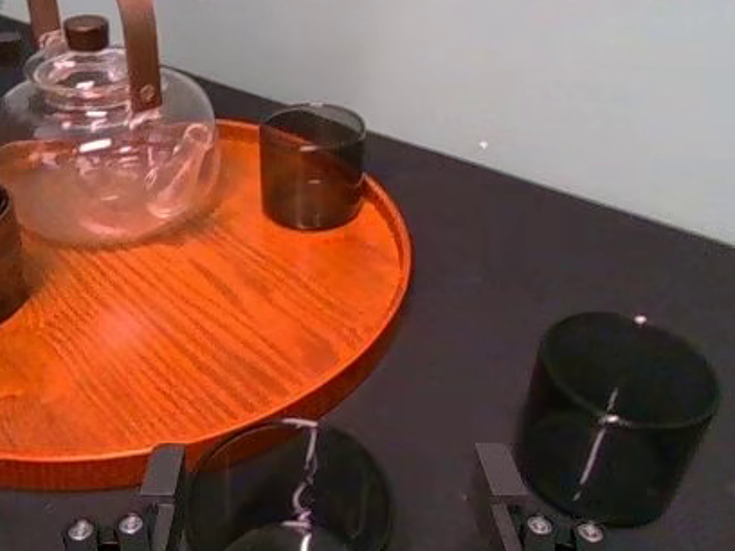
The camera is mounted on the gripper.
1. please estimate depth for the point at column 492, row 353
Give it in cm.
Maybe 37.2 cm.
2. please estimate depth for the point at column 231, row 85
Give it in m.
Depth: 0.668 m.
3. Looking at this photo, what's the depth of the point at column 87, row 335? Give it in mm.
355 mm from the camera.
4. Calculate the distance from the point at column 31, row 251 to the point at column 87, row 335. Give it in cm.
It comes to 9.2 cm.
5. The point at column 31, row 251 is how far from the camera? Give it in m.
The point at column 31, row 251 sits about 0.410 m away.
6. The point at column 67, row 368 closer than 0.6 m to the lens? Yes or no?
yes
